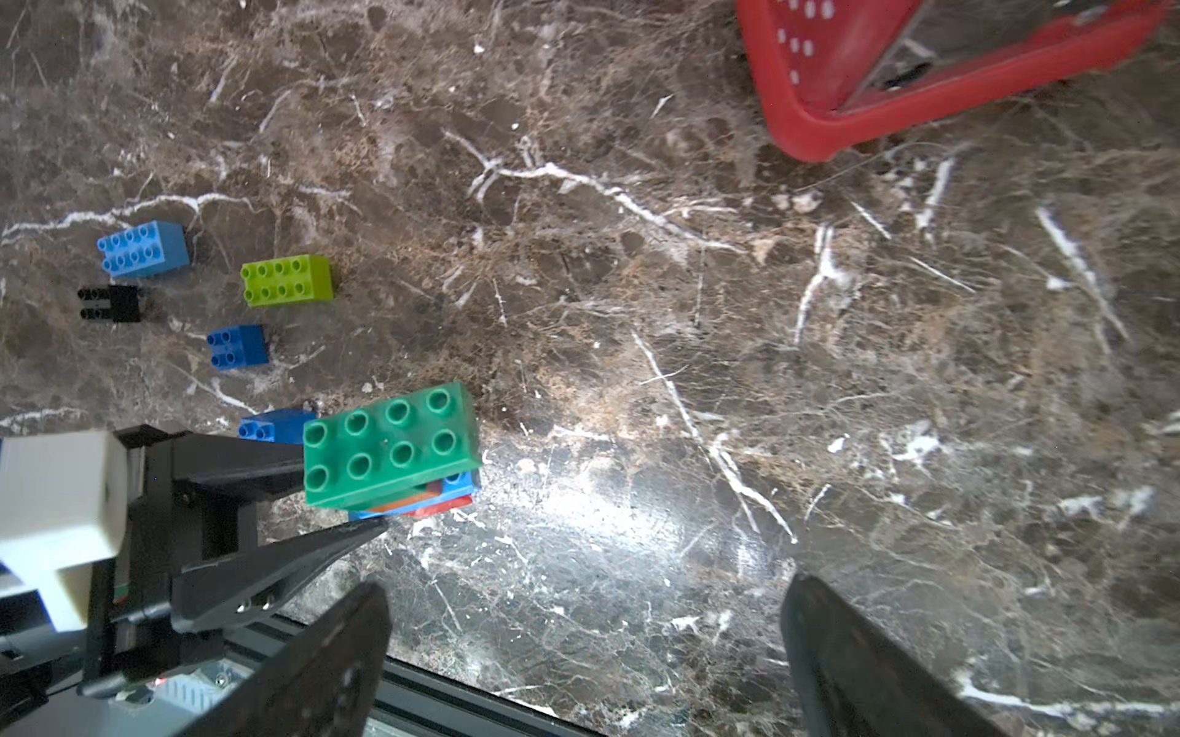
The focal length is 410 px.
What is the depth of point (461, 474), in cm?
17.6
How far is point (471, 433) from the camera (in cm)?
17.0
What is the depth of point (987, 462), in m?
0.257
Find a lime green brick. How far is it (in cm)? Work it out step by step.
Position in the image: (287, 279)
Opposite edges: (244, 284), (332, 276)
Size in the image = √((332 − 244)² + (284 − 276)²) = 88 px
Actual size ≈ 7.0 cm
Depth = focal length × actual size / size in the image = 410 × 7.0 / 88 = 32.6 cm
